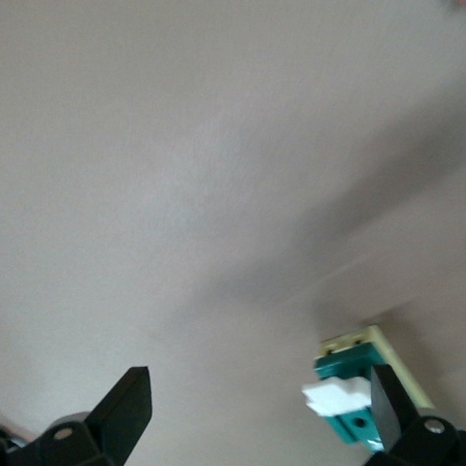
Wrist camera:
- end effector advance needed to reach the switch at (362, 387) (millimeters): 46
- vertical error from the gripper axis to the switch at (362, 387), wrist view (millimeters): down: 34
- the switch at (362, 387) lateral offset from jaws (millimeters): right: 55
